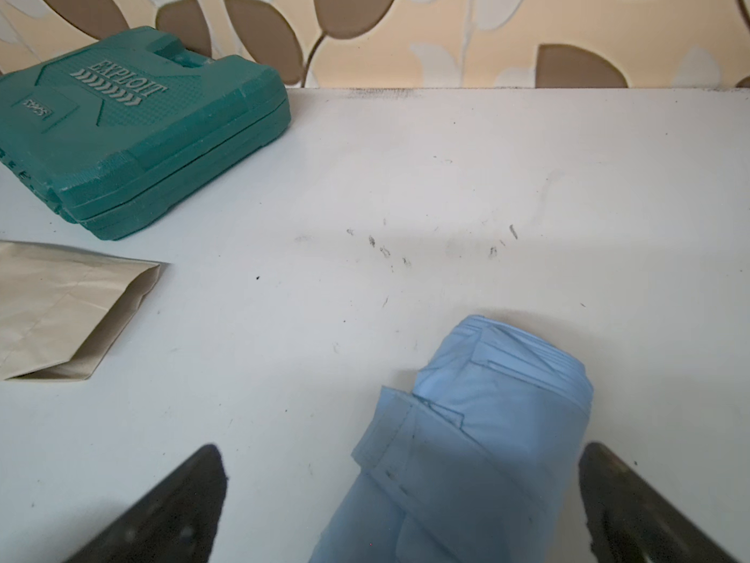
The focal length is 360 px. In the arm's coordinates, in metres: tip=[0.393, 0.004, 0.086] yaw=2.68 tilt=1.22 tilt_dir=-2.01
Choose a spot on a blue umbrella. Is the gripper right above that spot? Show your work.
Blue umbrella: at (476, 448)
Going straight down, the gripper lands at: (407, 499)
Gap right in the picture ≈ 0.026 m
Gap up in the picture ≈ 0.014 m
Picture right, in the arm's axes = (cos(yaw), sin(yaw)) = (cos(2.68), sin(2.68)) = (-0.895, 0.445)
Picture up, in the arm's axes = (-sin(yaw), cos(yaw)) = (-0.445, -0.895)
Move = gap right × picture right + gap up × picture up = 0.026 × (-0.895, 0.445) + 0.014 × (-0.445, -0.895) = (-0.029, -0.001) m
Target = tip + move = (0.393, 0.004) + (-0.029, -0.001) = (0.364, 0.003) m
Length of the move = √((-0.029)² + (-0.001)²) = 0.029 m
Lined up (within 0.02 m)? 0.029 ≥ 0.02, so no
